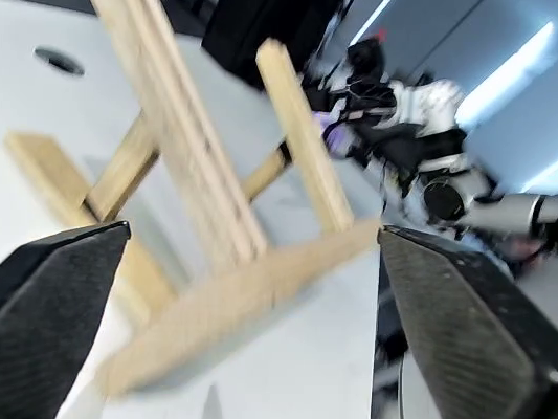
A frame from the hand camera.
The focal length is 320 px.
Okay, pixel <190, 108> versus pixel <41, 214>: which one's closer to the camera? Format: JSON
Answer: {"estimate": "pixel <190, 108>"}
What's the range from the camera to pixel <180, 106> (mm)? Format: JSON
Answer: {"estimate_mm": 164}
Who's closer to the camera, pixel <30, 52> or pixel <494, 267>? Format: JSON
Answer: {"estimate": "pixel <494, 267>"}
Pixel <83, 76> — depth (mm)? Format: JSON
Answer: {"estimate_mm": 427}
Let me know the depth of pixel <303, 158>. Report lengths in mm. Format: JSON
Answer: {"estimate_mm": 275}
